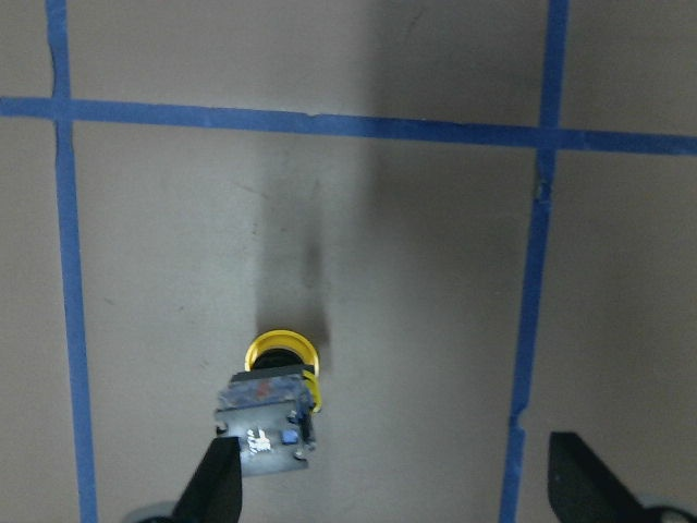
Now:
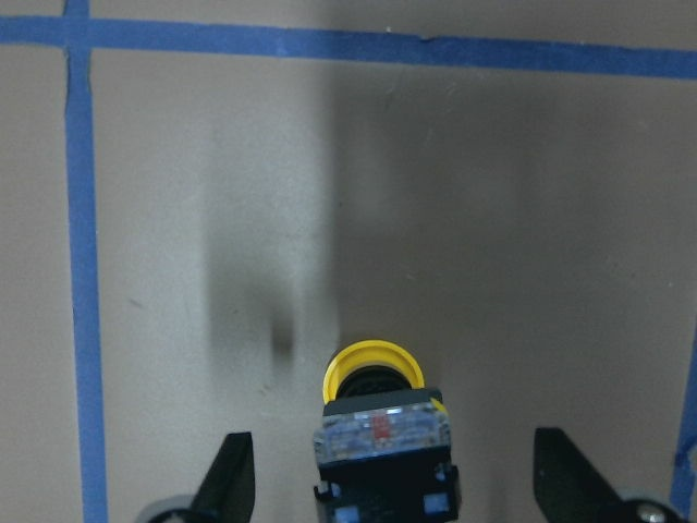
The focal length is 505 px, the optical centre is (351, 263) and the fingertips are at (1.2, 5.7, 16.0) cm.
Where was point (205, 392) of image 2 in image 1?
[161, 366]
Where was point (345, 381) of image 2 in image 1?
[257, 359]
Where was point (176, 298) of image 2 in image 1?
[138, 297]
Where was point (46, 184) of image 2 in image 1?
[42, 216]
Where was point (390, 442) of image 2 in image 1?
[263, 398]
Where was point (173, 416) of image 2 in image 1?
[139, 382]
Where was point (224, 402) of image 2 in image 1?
[175, 373]
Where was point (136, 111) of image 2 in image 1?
[106, 165]
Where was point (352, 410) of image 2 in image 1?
[249, 378]
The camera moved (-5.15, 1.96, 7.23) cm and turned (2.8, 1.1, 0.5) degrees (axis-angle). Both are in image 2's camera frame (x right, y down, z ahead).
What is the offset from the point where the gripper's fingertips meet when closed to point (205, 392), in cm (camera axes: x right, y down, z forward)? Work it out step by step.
In image 1: (161, 366)
Lens distortion: small
With the camera's turn undone = (161, 366) rotated by (-2.8, -1.1, -0.5) degrees = (149, 395)
Shift in x = 149 - 205 = -56 px
Pixels from centre = 149 - 351 = -202 px
Depth = (focal length · move right - pixels from centre · move ahead) / shift = (505 · (-5.15) - (-202) · 7.23) / (-56) = (-2600.75 - (-1460.46)) / (-56) = -1140.29 / (-56) = 20.4 cm
Right of the camera = (x - centre x) · depth / focal length = (205 - 351) · 20.4 / 505 = -5.9 cm
Down from the camera = (y - centre y) · depth / focal length = (392 - 263) · 20.4 / 505 = 5.2 cm
From the fingertips = (right, down, depth) - fingertips = (-5.9, 5.2, 20.4) - (1.2, 5.7, 16.0) = (-7.1, -0.5, 4.4) cm
Between the fingers? no
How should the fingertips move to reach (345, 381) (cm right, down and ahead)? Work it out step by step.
In image 1: (257, 359)
Lens distortion: small
With the camera's turn undone = (257, 359) rotated by (-2.8, -1.1, -0.5) degrees = (247, 386)
Shift in x = 247 - 345 = -98 px
Pixels from centre = 247 - 351 = -104 px
Depth = (focal length · move right - pixels from centre · move ahead) / shift = (505 · (-5.15) - (-104) · 7.23) / (-98) = (-2600.75 - (-751.92)) / (-98) = -1848.83 / (-98) = 18.9 cm
Right of the camera = (x - centre x) · depth / focal length = (345 - 351) · 18.9 / 505 = -0.2 cm
Down from the camera = (y - centre y) · depth / focal length = (381 - 263) · 18.9 / 505 = 4.4 cm
From the fingertips = (right, down, depth) - fingertips = (-0.2, 4.4, 18.9) - (1.2, 5.7, 16.0) = (-1.4, -1.3, 2.9) cm
Between the fingers? no
